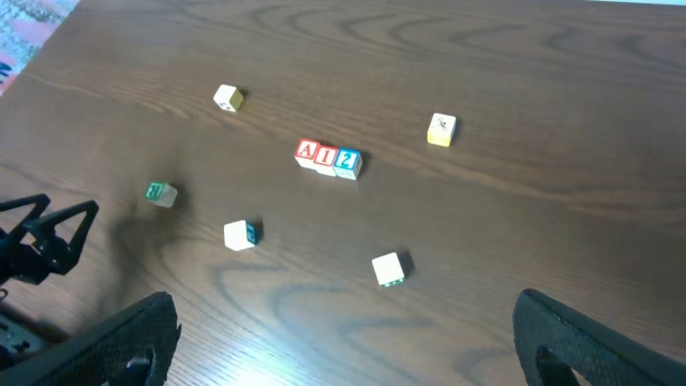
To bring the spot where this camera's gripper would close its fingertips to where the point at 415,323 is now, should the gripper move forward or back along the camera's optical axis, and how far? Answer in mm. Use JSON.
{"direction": "forward", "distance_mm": 307}

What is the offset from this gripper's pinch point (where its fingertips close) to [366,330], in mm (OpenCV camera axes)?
(31, 130, 315)

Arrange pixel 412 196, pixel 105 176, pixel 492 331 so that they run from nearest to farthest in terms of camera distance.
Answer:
pixel 492 331 < pixel 412 196 < pixel 105 176

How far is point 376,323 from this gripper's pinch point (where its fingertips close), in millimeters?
341

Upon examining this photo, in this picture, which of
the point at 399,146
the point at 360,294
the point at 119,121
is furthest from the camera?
the point at 119,121

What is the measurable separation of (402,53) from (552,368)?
0.555 metres

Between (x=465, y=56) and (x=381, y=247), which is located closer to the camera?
(x=381, y=247)

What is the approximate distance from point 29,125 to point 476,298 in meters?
0.879

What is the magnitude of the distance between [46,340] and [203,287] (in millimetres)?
244

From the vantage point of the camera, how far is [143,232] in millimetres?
534

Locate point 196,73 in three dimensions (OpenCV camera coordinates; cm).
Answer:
(-26.9, -22.2, 65.1)

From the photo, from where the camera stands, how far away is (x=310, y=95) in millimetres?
569

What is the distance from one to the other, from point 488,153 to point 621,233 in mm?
172

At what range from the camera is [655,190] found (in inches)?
15.75

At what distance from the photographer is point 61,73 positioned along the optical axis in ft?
2.447

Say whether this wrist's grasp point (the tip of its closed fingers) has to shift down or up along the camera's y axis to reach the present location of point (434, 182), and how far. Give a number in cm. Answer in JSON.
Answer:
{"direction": "up", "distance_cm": 4.6}

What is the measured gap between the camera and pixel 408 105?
520mm

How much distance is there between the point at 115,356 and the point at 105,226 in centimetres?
58.5

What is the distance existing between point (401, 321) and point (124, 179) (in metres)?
0.502

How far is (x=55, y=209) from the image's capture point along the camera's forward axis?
59.5 cm

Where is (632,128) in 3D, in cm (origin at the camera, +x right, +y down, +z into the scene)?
(37.0, -8.0, 43.4)

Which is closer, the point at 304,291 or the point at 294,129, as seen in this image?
the point at 304,291

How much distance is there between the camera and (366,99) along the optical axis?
0.542 meters

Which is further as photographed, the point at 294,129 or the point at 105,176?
the point at 105,176

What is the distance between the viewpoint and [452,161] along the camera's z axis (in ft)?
1.543

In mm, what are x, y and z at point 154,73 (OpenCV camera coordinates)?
(-363, -231, 678)

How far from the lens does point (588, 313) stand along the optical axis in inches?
14.46
